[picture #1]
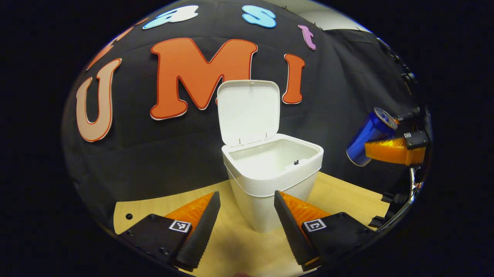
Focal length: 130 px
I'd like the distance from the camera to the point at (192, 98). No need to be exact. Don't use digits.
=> Thirty-three centimetres
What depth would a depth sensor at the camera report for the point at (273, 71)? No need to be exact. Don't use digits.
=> Forty-three centimetres
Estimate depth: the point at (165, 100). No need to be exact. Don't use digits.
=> Twenty-nine centimetres
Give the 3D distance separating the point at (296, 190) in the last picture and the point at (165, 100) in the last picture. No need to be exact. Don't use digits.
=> Forty-four centimetres
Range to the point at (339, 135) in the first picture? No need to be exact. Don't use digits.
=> Sixty-eight centimetres
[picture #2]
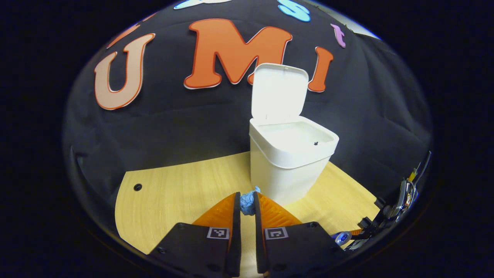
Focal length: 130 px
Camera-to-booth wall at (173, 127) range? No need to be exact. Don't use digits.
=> Forty centimetres
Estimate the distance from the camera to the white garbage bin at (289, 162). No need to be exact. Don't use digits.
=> Twenty-two centimetres
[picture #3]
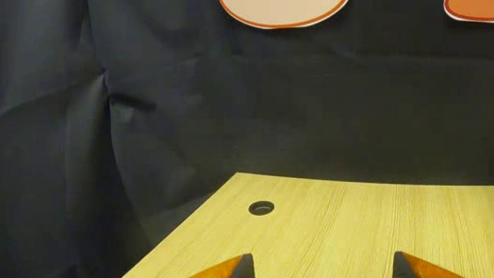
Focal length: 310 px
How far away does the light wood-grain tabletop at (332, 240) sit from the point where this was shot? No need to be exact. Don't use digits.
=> Forty-nine centimetres
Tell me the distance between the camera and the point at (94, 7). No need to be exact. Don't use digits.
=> Fifty-seven centimetres
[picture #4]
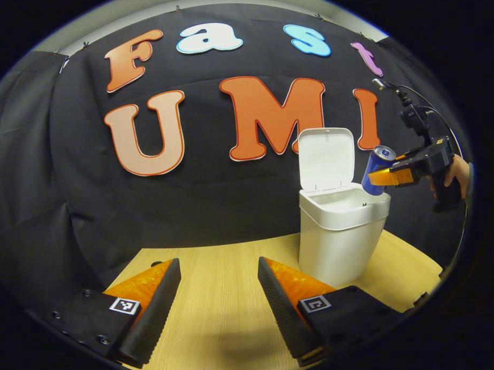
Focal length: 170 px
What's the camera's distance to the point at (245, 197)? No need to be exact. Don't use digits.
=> Fifty-nine centimetres
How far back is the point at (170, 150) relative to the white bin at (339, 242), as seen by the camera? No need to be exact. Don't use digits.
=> Twenty centimetres
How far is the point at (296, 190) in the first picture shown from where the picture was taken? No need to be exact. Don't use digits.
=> Twenty-three centimetres
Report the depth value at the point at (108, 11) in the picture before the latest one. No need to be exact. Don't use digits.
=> Fifty-eight centimetres
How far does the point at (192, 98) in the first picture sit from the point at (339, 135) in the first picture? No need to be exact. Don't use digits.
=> Eighty-nine centimetres
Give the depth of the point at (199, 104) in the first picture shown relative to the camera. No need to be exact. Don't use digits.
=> Thirty-five centimetres
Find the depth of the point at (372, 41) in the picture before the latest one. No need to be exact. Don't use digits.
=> Forty-four centimetres
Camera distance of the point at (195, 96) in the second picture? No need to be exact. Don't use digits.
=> Thirty-six centimetres
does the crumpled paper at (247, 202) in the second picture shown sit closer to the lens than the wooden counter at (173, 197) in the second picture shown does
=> Yes
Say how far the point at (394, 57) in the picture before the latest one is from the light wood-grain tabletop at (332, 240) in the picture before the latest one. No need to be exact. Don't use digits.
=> Thirty-seven centimetres
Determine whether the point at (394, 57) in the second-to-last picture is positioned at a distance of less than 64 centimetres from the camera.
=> Yes
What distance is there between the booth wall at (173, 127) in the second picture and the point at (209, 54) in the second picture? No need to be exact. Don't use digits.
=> Thirty-two centimetres
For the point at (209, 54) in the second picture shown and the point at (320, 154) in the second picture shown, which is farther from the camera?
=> The point at (209, 54) in the second picture shown
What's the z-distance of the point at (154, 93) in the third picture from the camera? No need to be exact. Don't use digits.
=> Sixty-six centimetres
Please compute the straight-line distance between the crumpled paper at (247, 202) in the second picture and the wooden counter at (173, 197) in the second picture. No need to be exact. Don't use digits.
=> Forty-three centimetres
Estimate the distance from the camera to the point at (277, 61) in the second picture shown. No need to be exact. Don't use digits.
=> Thirty-six centimetres
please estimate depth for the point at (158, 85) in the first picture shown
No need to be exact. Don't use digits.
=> Twenty-six centimetres
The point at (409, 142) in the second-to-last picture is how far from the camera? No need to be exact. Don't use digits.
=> Fifty-one centimetres
